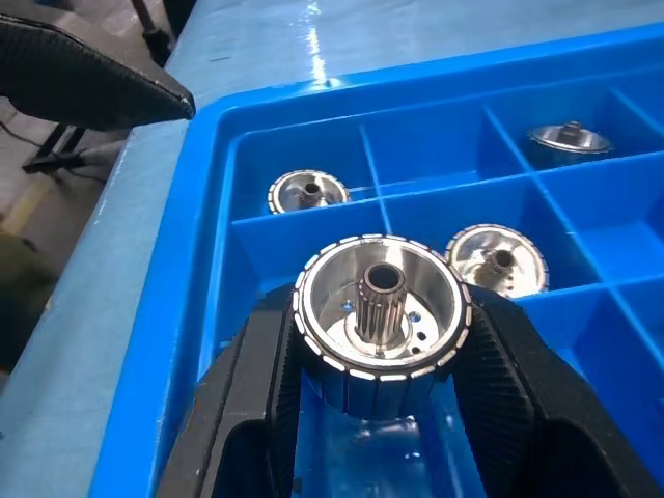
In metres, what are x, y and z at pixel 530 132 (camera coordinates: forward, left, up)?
(0.175, -0.089, 0.050)

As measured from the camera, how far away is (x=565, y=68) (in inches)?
6.32

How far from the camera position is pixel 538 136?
17.1 centimetres

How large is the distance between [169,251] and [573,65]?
0.166 meters

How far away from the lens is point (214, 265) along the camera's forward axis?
0.124m

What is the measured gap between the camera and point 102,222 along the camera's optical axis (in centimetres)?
22.0

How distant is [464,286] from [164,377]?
70mm

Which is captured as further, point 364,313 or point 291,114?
point 291,114

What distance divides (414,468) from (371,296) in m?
0.067

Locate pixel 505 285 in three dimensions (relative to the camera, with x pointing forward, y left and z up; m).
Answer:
(0.131, -0.058, -0.012)

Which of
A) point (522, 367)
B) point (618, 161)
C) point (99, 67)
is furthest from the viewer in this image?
point (618, 161)

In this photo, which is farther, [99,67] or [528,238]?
[528,238]

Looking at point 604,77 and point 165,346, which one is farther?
point 604,77

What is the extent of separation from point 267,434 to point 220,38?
395 millimetres

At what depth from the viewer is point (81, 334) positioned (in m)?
0.171

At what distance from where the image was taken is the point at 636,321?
10.6 centimetres

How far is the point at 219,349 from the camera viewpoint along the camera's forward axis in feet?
0.357

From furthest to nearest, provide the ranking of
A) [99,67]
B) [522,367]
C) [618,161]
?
1. [618,161]
2. [99,67]
3. [522,367]

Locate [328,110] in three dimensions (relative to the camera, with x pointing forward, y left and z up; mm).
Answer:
(165, -1, 56)

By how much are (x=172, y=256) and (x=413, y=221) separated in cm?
8.2

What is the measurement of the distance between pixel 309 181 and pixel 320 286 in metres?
0.082

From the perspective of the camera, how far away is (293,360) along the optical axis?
78 millimetres

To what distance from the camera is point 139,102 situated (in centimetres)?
9.3
